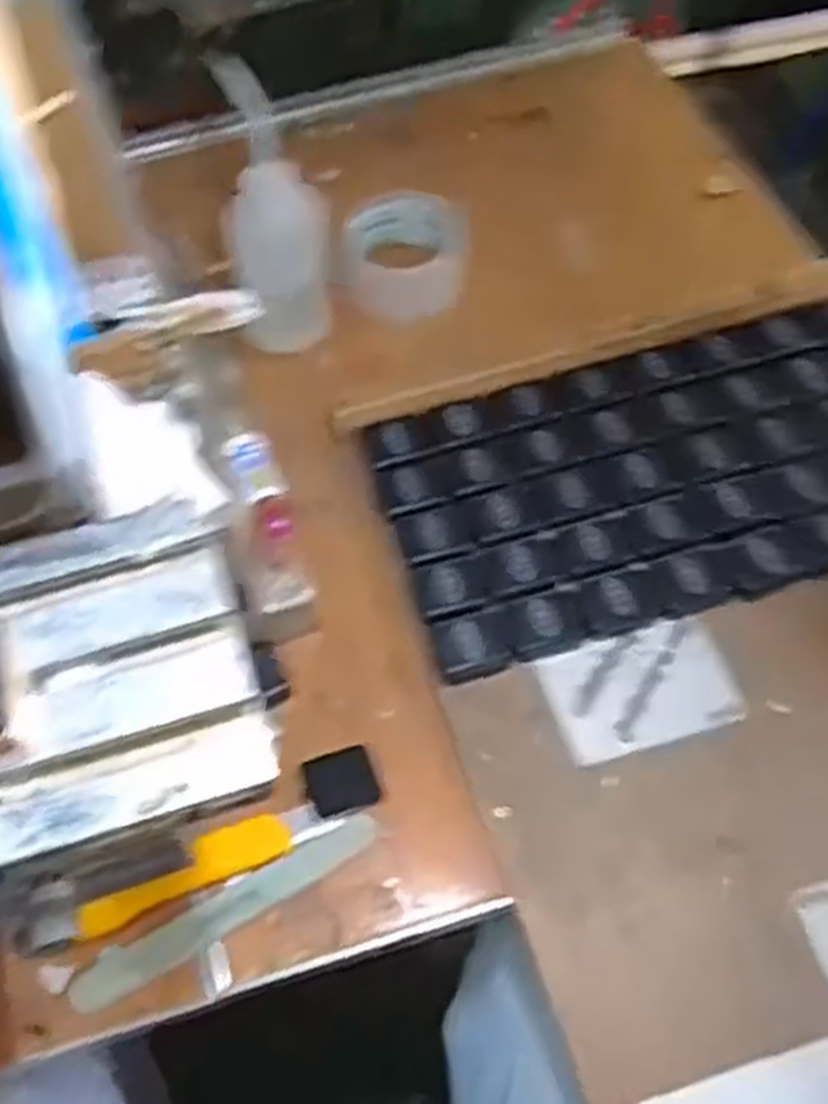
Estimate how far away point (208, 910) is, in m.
0.516
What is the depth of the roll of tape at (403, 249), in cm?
74.0
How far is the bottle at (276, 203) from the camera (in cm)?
63.9
